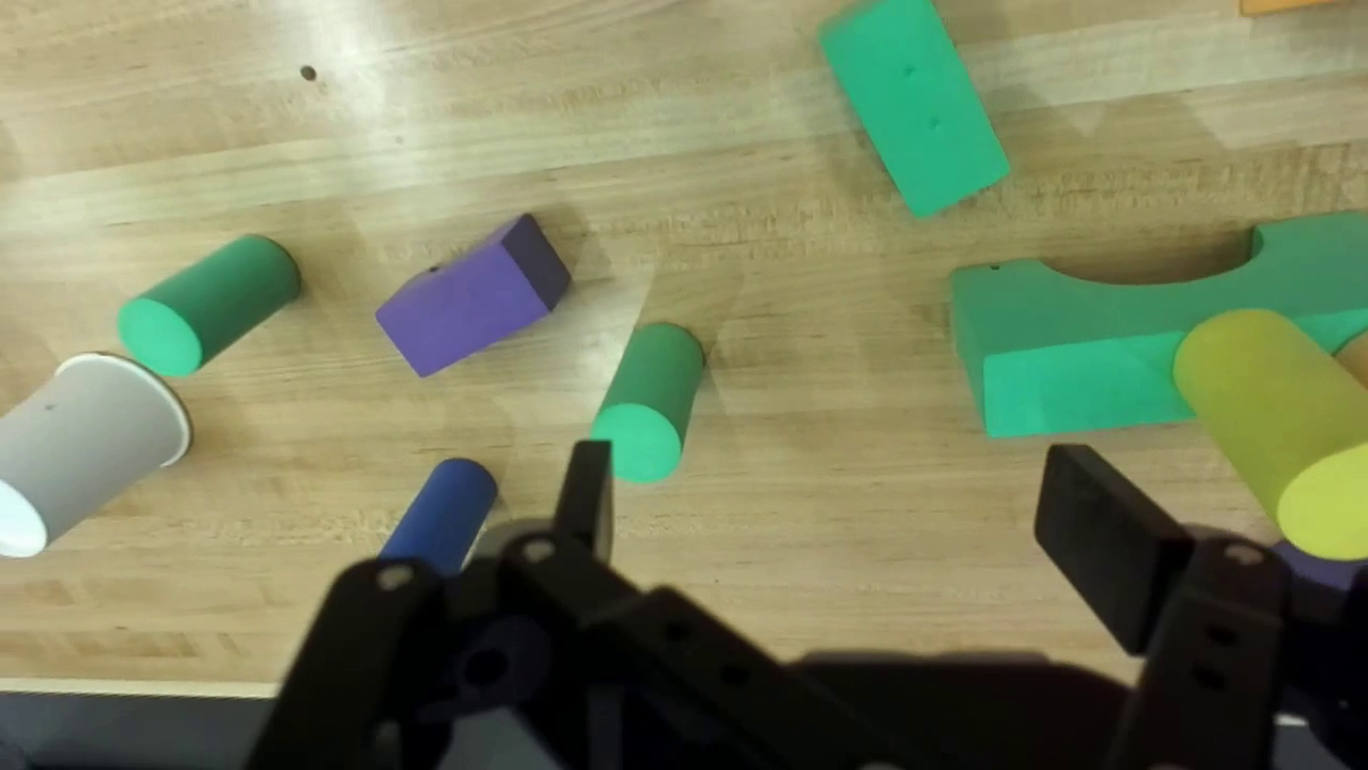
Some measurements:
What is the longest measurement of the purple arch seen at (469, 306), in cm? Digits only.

8.3

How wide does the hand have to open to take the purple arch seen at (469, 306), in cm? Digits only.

3.9

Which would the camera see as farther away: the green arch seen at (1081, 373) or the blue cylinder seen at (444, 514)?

blue cylinder

